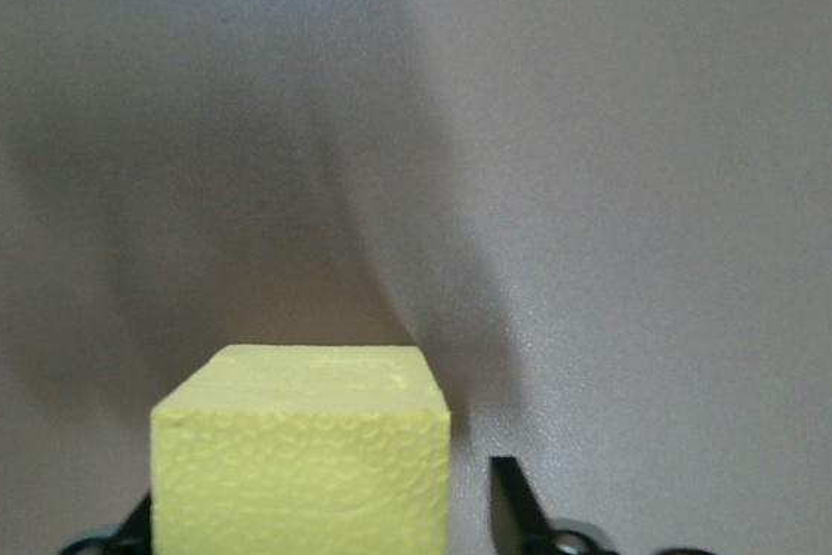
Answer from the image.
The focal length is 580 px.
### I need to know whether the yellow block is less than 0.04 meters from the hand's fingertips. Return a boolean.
false

